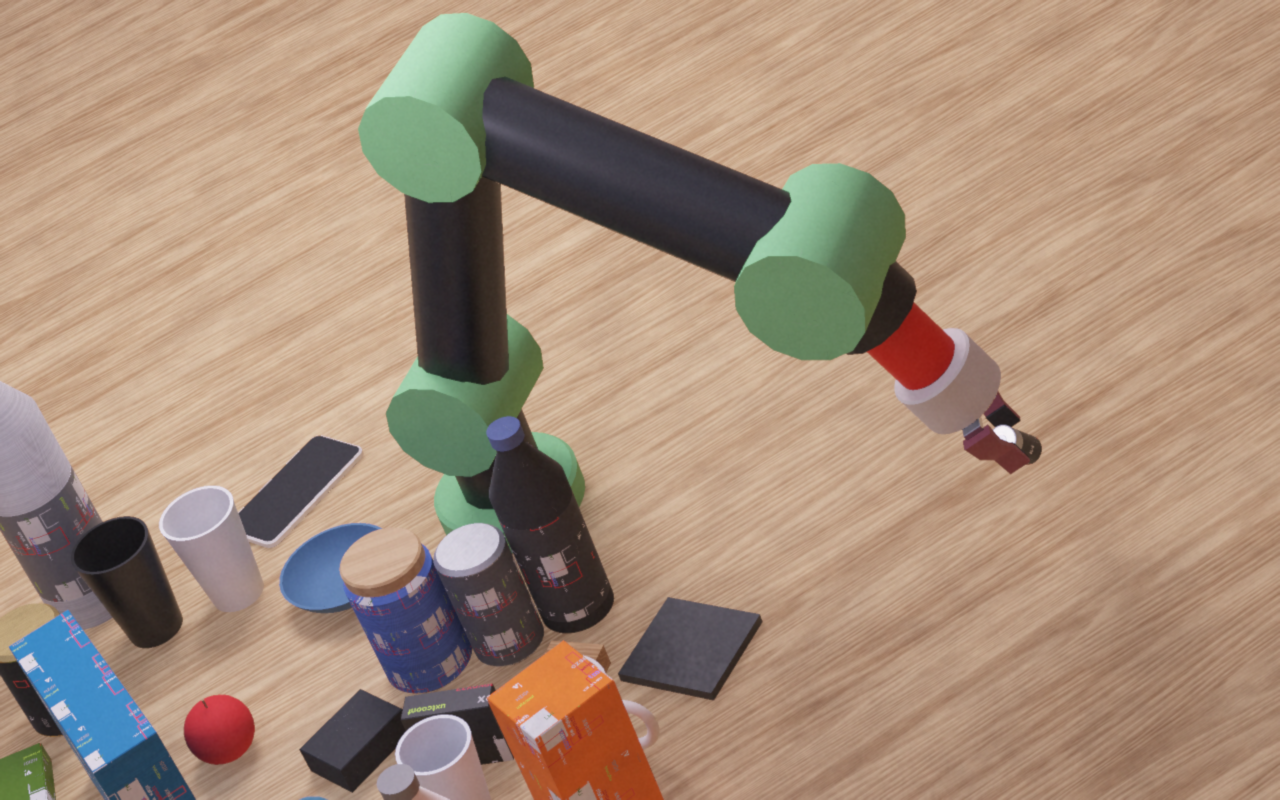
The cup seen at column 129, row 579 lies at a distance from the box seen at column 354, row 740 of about 31 cm.
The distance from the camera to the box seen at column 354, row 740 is 222 cm.
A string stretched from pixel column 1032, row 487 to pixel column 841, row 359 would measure 29 cm.
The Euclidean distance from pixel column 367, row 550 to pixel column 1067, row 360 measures 67 cm.
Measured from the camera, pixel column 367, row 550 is 224 cm away.
